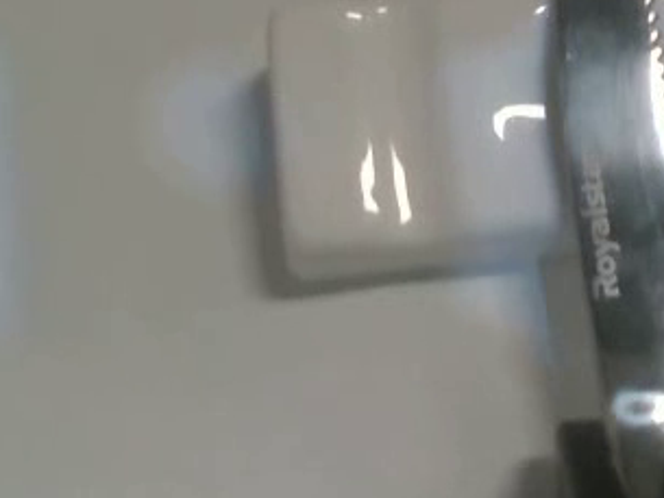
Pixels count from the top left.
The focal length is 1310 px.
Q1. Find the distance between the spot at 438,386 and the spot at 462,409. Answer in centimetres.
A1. I'd say 0.6 centimetres.

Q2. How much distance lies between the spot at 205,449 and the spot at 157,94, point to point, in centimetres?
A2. 6.6 centimetres

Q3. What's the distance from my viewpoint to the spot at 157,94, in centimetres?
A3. About 24.1 centimetres from the camera.

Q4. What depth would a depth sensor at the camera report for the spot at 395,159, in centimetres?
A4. Estimated at 21.2 centimetres.

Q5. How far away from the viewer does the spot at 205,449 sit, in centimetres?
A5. I'd estimate 21.8 centimetres.

